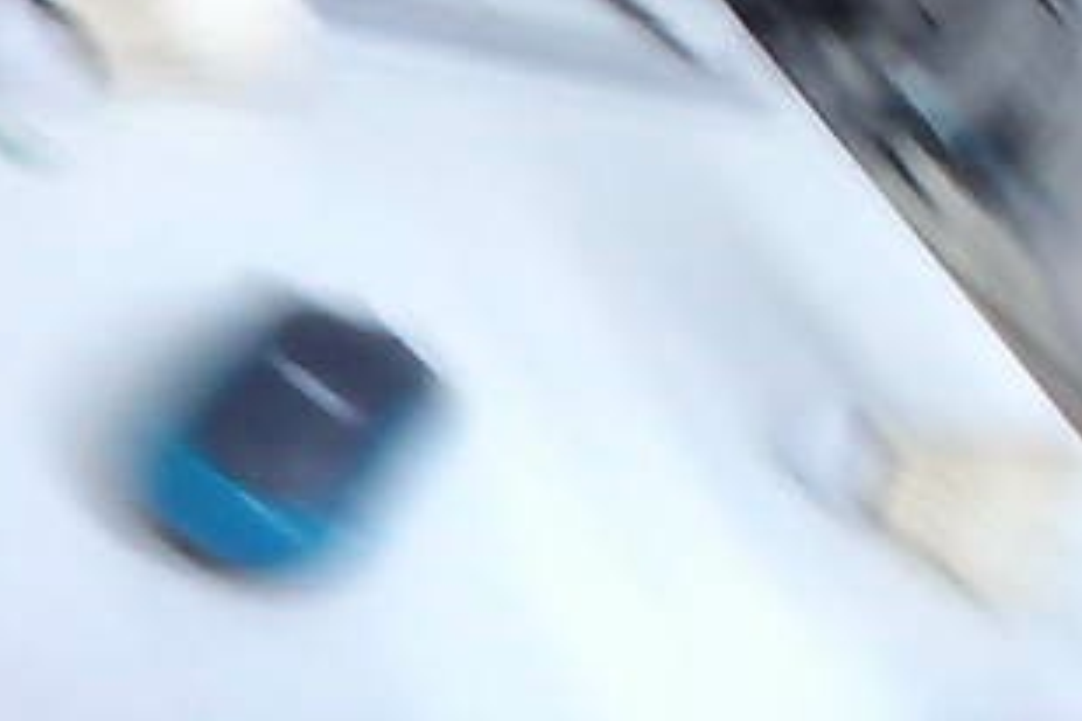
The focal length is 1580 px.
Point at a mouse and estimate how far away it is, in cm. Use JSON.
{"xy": [288, 435], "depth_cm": 34.7}
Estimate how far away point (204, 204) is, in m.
0.445
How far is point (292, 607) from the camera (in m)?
0.357
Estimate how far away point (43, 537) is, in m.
0.337
